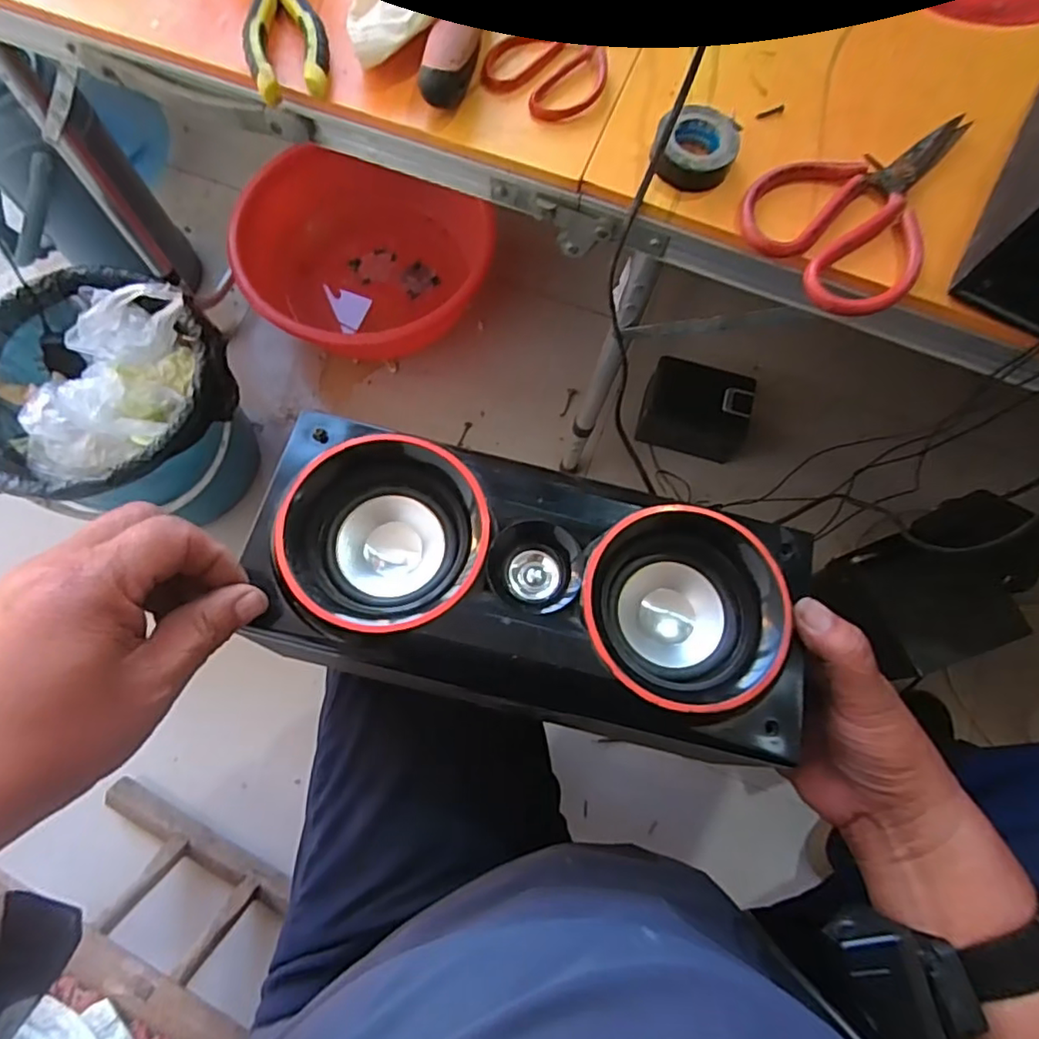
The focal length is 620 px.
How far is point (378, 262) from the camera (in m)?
0.881
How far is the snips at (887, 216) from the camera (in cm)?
40.5
